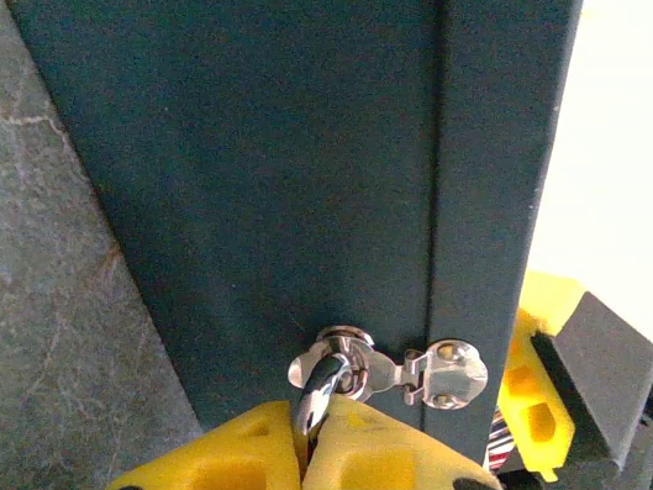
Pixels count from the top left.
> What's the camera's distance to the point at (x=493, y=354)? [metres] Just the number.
0.098
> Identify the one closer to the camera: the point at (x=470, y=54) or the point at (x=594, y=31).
point at (x=470, y=54)
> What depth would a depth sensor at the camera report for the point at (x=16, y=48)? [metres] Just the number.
0.067
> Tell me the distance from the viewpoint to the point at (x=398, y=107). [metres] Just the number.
0.070
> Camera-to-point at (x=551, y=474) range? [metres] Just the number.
0.129
